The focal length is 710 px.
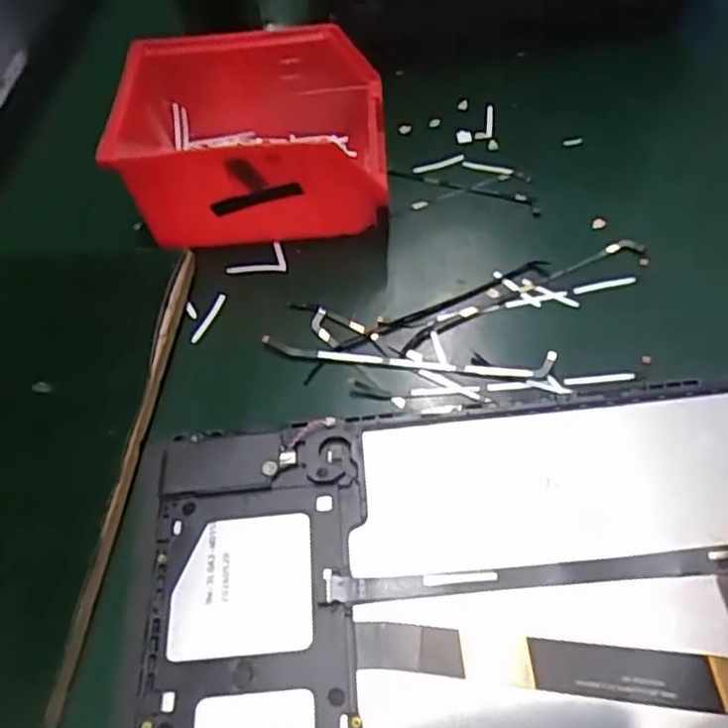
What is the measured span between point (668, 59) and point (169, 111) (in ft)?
1.160

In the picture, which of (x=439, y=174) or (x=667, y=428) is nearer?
(x=667, y=428)

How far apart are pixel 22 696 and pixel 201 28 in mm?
404

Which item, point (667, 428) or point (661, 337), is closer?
point (667, 428)

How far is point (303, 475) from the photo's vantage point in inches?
8.99

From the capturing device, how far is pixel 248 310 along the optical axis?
0.377 m

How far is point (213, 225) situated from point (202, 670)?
25.9cm

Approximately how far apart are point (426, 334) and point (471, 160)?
0.450 feet

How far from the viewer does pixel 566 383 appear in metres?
0.331

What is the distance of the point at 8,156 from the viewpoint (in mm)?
696

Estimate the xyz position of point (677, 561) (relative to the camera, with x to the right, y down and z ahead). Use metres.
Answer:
(0.090, 0.057, 0.203)

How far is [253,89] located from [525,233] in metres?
0.186

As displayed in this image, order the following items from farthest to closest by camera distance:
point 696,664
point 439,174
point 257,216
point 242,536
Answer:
point 439,174 → point 257,216 → point 242,536 → point 696,664

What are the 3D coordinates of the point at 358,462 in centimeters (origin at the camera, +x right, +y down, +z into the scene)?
(-0.2, 3.2, 22.9)

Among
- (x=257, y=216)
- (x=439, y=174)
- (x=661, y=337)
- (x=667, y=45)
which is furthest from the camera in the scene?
(x=667, y=45)

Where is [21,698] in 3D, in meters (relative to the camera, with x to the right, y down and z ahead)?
(-0.127, 0.124, 0.261)

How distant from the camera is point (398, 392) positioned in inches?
13.31

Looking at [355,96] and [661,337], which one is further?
[355,96]

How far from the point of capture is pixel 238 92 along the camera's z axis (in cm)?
43.0

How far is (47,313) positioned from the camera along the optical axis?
0.373 metres

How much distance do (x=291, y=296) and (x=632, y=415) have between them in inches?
8.04

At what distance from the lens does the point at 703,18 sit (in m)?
0.509

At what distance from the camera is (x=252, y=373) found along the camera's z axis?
0.355 meters
